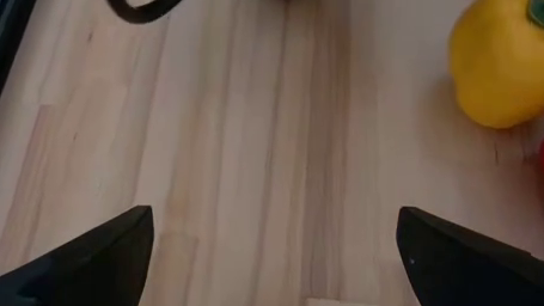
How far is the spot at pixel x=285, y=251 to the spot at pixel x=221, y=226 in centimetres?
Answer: 4.3
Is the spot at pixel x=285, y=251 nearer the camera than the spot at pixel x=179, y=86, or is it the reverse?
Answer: spot at pixel x=285, y=251
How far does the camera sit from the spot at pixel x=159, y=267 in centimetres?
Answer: 23.8
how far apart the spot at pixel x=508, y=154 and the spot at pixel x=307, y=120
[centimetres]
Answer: 12.8
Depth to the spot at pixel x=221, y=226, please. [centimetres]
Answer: 24.5
